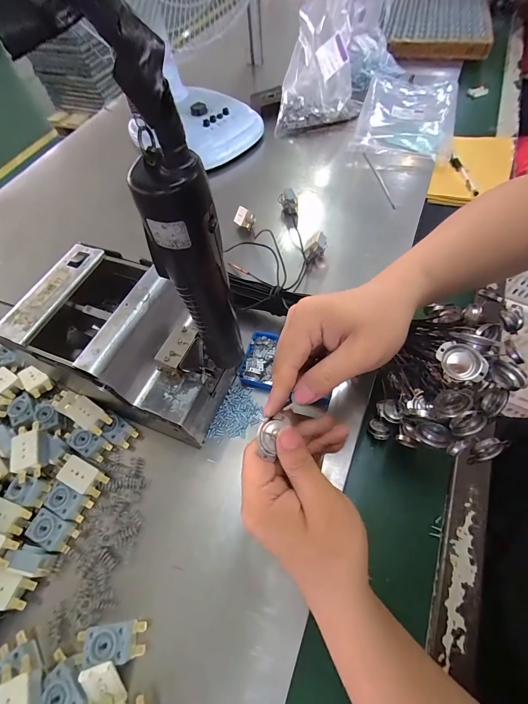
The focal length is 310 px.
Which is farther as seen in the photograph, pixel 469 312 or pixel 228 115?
pixel 228 115

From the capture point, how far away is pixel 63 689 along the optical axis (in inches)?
9.84

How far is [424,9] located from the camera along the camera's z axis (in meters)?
1.080

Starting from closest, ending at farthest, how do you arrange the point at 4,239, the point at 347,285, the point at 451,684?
the point at 451,684 → the point at 4,239 → the point at 347,285

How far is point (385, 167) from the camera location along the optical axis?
61.7 cm

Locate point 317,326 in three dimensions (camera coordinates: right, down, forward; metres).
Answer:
(0.037, -0.018, 0.221)

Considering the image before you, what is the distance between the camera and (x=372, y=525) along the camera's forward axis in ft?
1.065

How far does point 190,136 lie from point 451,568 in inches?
29.80

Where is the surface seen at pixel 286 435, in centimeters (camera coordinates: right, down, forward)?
(1.5, 5.9, 22.2)

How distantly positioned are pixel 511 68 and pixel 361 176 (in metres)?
0.676

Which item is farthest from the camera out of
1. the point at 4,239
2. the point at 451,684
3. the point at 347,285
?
the point at 347,285

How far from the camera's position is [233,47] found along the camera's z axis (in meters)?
0.857

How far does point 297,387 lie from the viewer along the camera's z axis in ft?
0.763

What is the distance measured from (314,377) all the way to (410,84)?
86.5 centimetres

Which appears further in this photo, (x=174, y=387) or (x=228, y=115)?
(x=228, y=115)

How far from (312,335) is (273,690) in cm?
29.7

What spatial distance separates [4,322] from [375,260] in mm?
787

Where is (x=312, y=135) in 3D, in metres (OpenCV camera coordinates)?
(0.107, -0.482, 0.700)

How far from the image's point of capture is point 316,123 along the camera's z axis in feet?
2.258

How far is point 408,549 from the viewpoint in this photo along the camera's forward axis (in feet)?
1.021

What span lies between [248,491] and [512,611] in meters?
0.259

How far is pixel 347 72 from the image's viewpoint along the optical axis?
70.0 centimetres

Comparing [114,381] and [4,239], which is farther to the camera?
[4,239]
